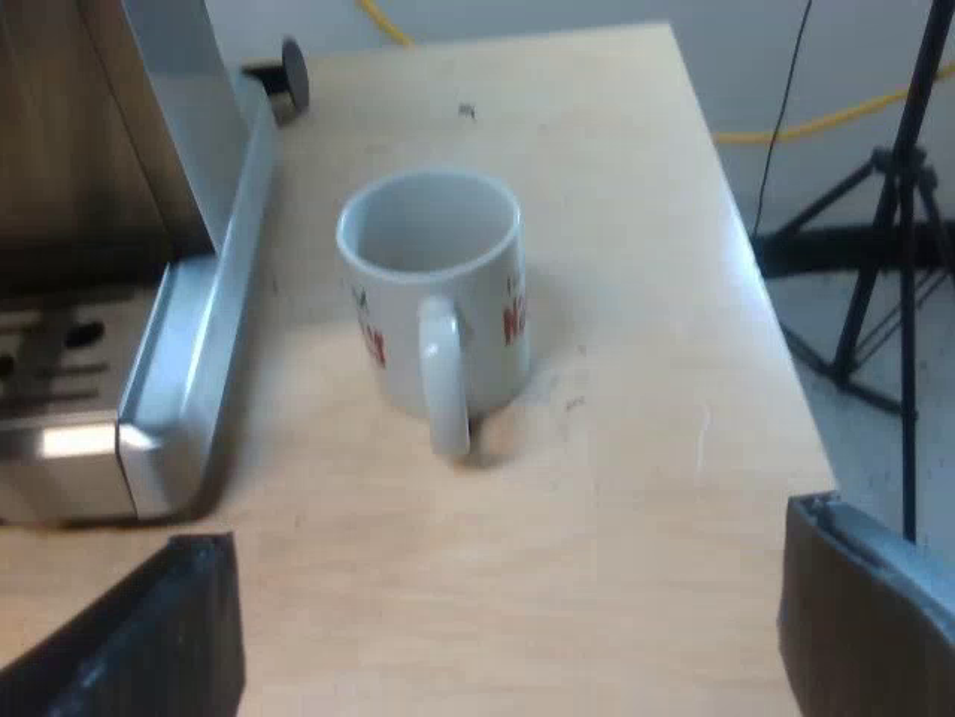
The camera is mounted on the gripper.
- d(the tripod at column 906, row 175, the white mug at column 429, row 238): 34.1 inches
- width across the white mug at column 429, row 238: 2.9 inches
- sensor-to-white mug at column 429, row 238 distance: 17.8 inches
